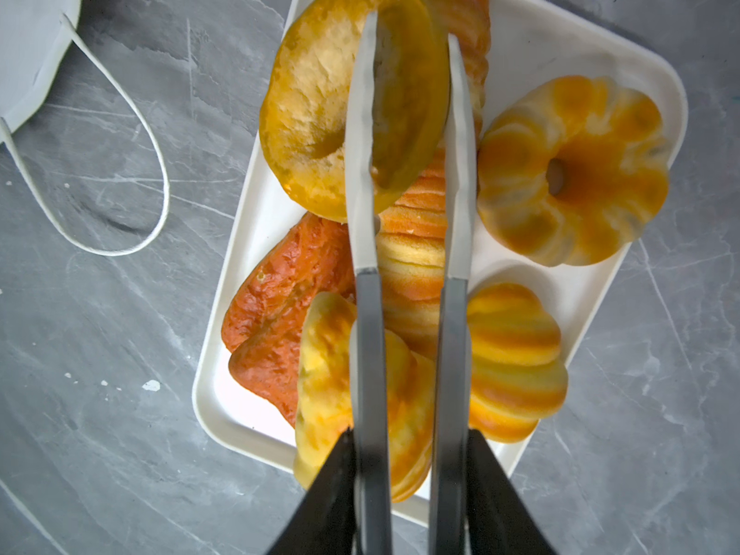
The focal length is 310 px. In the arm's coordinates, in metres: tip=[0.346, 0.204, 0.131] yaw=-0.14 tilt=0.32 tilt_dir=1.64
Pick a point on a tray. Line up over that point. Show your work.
Tray: at (547, 43)
Going straight down, the gripper lands at: (412, 363)
Offset right in the picture ≈ 0.071 m
Offset up in the picture ≈ 0.153 m
Picture right, in the arm's axes = (cos(yaw), sin(yaw)) = (cos(-0.14), sin(-0.14)) = (0.990, -0.140)
Picture up, in the arm's axes = (-sin(yaw), cos(yaw)) = (0.140, 0.990)
Move = offset right * picture right + offset up * picture up = 0.071 * (0.990, -0.140) + 0.153 * (0.140, 0.990) = (0.092, 0.142) m
New position = tip + move = (0.346, 0.204) + (0.092, 0.142) = (0.438, 0.346) m
Length of the move = sqrt(0.092^2 + 0.142^2) = 0.169 m
Lined up before moving (within 0.02 m)? 0.169 >= 0.02, so no
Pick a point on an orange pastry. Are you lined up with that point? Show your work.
Orange pastry: at (584, 128)
Going straight down, the gripper lands at: (412, 363)
Offset right in the picture ≈ 0.076 m
Offset up in the picture ≈ 0.101 m
Picture right, in the arm's axes = (cos(yaw), sin(yaw)) = (cos(-0.14), sin(-0.14)) = (0.990, -0.140)
Picture up, in the arm's axes = (-sin(yaw), cos(yaw)) = (0.140, 0.990)
Move = offset right * picture right + offset up * picture up = 0.076 * (0.990, -0.140) + 0.101 * (0.140, 0.990) = (0.089, 0.089) m
New position = tip + move = (0.346, 0.204) + (0.089, 0.089) = (0.435, 0.293) m
Length of the move = sqrt(0.089^2 + 0.089^2) = 0.126 m
Lined up (within 0.02 m)? 0.126 >= 0.02, so no
